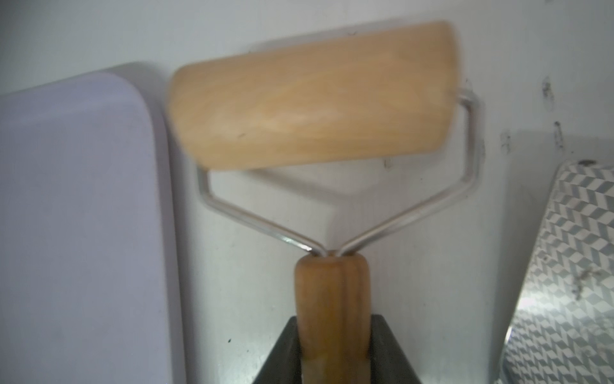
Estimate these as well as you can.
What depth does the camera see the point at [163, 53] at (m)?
0.119 m.

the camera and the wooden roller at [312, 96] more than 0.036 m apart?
Yes.

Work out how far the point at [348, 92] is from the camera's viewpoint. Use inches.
2.8 in.

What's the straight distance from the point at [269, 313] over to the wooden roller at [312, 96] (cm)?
9.6 cm.

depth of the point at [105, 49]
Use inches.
4.9 in.

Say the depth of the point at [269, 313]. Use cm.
10.8 cm.

